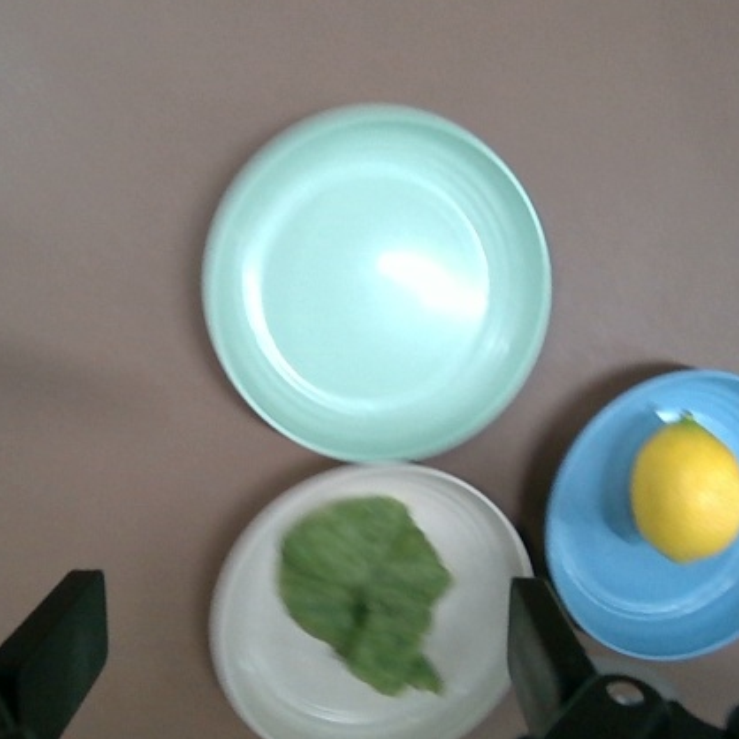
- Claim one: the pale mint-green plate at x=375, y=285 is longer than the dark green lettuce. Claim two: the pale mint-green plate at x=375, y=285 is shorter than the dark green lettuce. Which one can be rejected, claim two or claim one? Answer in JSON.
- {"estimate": "claim two"}
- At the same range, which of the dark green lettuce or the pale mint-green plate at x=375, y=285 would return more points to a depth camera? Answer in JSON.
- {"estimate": "the pale mint-green plate"}
